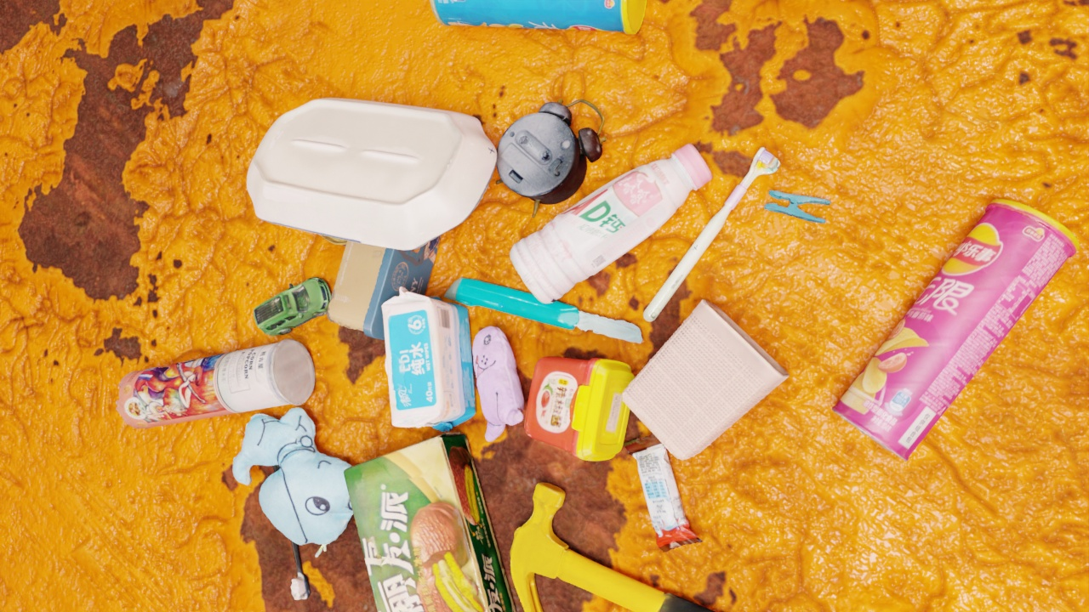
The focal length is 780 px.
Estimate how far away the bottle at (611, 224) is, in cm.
73.1
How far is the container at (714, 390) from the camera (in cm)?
67.4
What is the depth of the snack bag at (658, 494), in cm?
70.3
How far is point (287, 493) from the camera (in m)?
0.794
